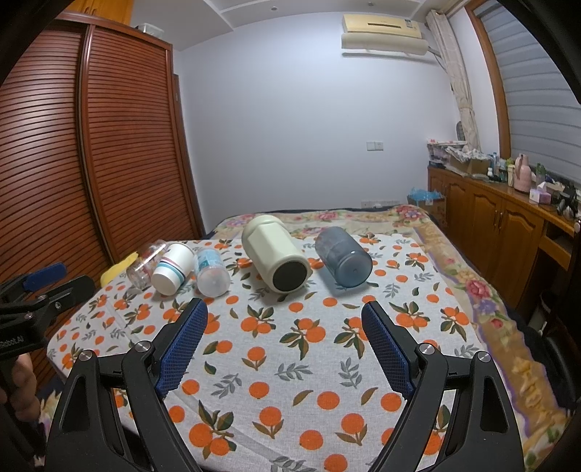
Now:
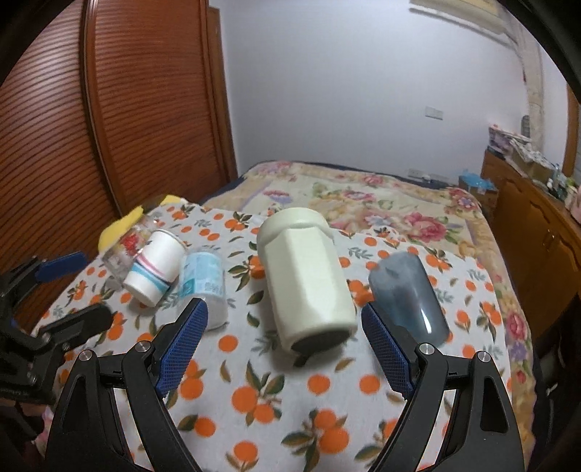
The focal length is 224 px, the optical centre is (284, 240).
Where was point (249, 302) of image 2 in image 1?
[242, 279]
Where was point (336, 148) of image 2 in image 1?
[292, 197]
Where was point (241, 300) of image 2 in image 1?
[236, 279]
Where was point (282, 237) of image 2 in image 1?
[257, 229]
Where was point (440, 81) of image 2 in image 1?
[376, 116]
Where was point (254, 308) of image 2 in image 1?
[246, 281]
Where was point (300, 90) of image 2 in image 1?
[253, 148]
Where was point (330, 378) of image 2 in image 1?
[302, 303]
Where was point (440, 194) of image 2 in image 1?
[388, 213]
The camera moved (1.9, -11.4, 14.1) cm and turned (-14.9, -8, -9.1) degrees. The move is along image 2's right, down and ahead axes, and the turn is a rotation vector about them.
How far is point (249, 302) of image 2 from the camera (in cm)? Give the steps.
Same point in image 1: (242, 279)
Lens distortion: small
Corrected for the turn = (242, 279) rotated by (14.9, 8, 9.1) degrees = (273, 216)
Disparity in y = 216 - 302 = -86 px
Pixels from centre = 216 - 240 = -24 px
Depth = (focal length × move down - pixels from centre × move ahead) / disparity = (224 × (-11.4) - (-24) × 14.1) / (-86) = (-2553.6 - (-338.4)) / (-86) = -2215.2 / (-86) = 25.8 cm
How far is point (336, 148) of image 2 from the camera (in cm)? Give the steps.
Same point in image 1: (292, 197)
Lens distortion: too large to triangulate
Depth ≈ 192.7 cm
